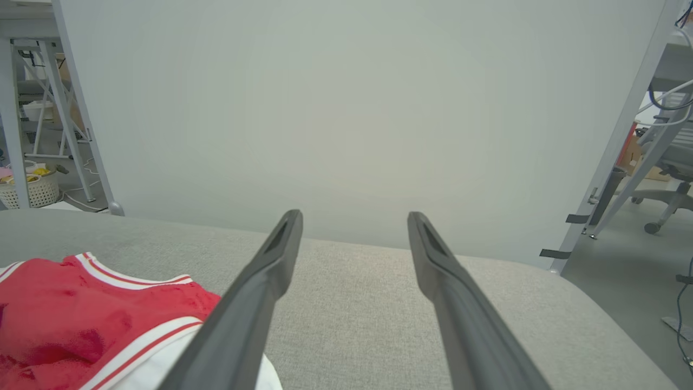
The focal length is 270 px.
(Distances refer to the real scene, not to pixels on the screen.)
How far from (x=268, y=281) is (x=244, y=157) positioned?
586 mm

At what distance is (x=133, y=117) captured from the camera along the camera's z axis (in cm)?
62.2

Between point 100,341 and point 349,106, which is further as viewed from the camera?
point 349,106

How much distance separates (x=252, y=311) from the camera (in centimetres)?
6.8

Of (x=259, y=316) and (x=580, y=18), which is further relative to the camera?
(x=580, y=18)

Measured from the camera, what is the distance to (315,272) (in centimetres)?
35.5

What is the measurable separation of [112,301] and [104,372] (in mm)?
57

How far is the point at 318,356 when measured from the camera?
242 millimetres

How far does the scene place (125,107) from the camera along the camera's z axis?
2.022 ft

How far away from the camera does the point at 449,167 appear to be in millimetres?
545

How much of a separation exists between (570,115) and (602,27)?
0.142 meters

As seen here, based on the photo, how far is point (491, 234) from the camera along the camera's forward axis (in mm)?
587

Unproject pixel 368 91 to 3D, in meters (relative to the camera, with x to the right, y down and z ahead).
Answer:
(0.045, -0.195, 0.510)

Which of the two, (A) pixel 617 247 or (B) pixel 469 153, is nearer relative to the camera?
(B) pixel 469 153

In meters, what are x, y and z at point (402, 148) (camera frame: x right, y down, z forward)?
(0.116, -0.092, 0.545)

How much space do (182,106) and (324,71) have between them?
1.108 ft

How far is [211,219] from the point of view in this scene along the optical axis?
70.3cm

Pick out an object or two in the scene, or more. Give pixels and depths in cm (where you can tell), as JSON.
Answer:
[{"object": "garment", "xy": [82, 319], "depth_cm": 18.7}, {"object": "pale wall panel", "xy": [346, 109], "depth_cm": 53.1}, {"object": "office chair", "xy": [671, 179]}]
